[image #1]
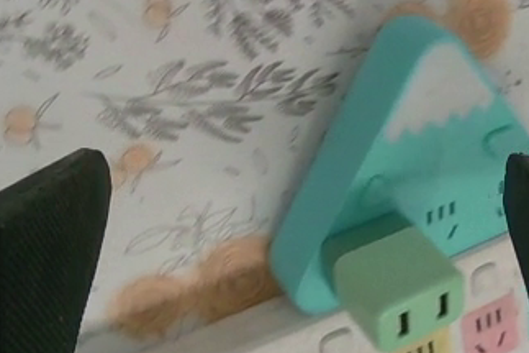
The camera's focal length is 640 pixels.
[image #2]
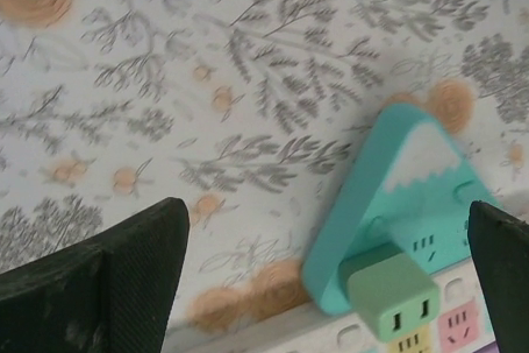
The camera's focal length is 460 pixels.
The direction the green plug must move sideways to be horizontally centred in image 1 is left.
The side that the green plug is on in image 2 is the right.
